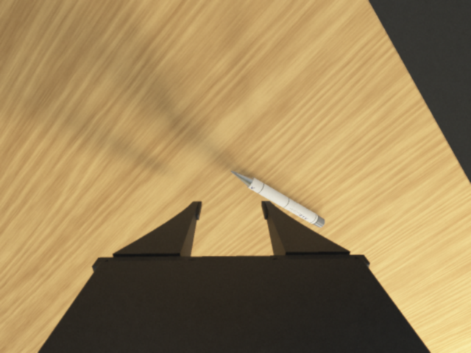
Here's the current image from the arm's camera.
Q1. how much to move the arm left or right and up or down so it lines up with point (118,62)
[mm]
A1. Left 67 mm / up 89 mm

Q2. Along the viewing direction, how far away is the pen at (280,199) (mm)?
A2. ~168 mm

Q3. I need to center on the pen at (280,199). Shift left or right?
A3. Right

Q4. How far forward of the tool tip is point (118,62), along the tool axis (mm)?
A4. ~16 mm

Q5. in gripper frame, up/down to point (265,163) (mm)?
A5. Up 22 mm

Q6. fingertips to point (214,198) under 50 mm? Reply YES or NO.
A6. YES

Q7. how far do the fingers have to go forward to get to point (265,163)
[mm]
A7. ~19 mm

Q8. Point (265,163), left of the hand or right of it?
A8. Right

